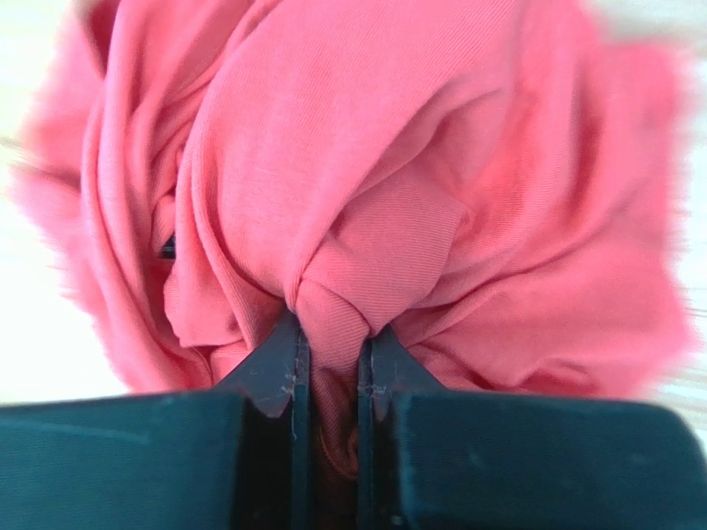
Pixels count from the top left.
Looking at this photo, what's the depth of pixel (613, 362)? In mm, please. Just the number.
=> 183
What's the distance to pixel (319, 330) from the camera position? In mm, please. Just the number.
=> 119
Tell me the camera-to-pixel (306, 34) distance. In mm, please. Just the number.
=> 136
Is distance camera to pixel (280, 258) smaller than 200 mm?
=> yes
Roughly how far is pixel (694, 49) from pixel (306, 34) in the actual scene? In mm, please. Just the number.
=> 152
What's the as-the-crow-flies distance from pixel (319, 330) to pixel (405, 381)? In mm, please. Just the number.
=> 37
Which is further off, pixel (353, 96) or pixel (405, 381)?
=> pixel (353, 96)
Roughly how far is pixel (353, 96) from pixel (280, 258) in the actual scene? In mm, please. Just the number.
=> 49
